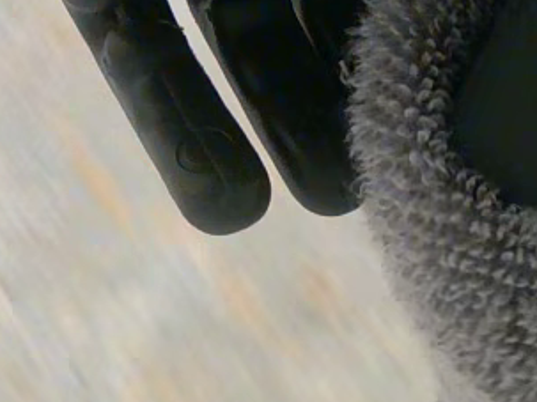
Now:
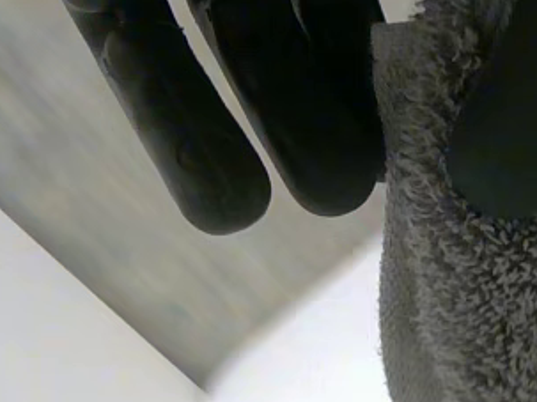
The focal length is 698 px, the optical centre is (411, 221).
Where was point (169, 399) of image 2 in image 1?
out of view
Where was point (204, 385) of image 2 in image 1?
out of view
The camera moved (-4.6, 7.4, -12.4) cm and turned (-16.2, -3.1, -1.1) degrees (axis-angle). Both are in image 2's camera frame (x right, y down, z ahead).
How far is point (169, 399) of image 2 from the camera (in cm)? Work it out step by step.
Same point in image 1: out of view, so can't triangulate
Estimated depth ≈ 70.4 cm
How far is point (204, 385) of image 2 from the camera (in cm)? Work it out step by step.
Same point in image 1: out of view, so can't triangulate
Estimated depth ≈ 78.4 cm
